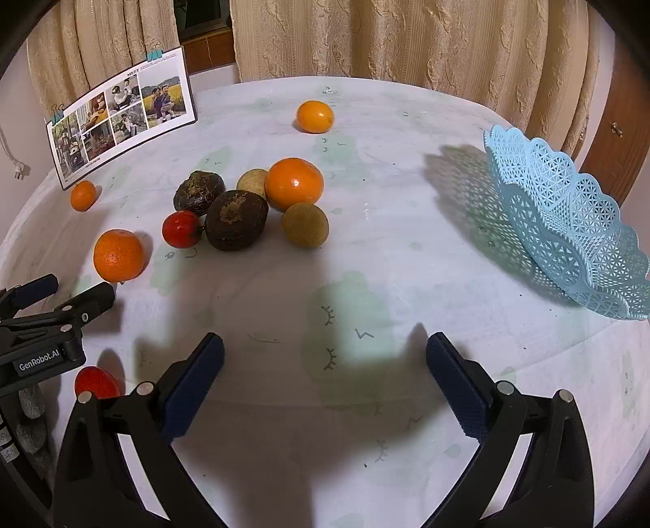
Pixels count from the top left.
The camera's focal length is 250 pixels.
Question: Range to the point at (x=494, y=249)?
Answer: 14.5 centimetres

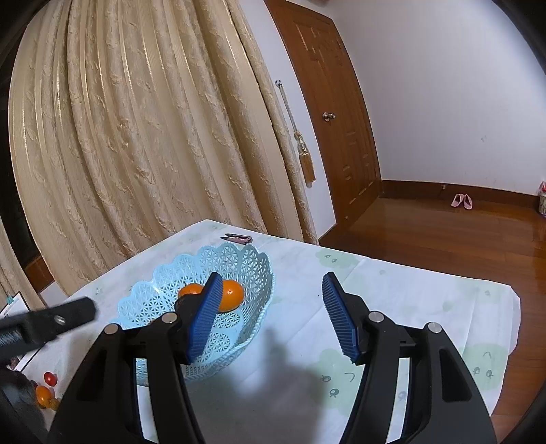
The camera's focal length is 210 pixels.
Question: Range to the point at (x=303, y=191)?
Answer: 102.4 centimetres

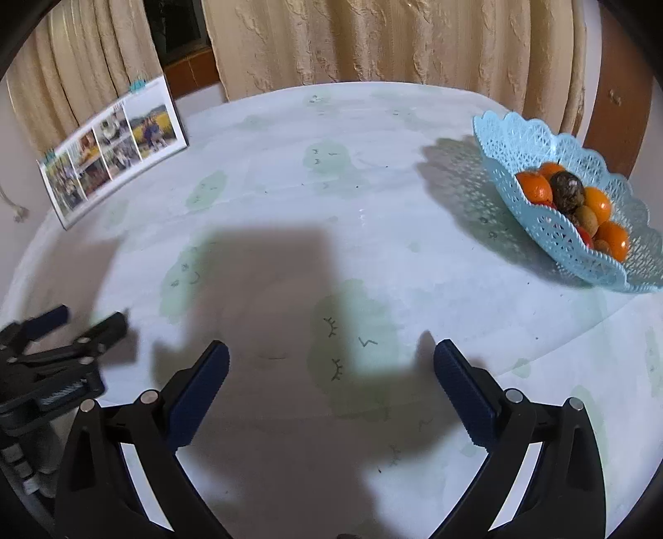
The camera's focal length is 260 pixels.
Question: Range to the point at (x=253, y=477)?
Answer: 8.4 centimetres

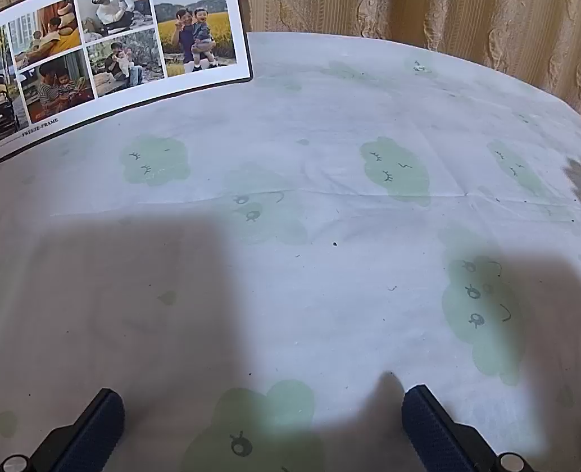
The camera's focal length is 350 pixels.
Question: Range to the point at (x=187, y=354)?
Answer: 11.6 centimetres

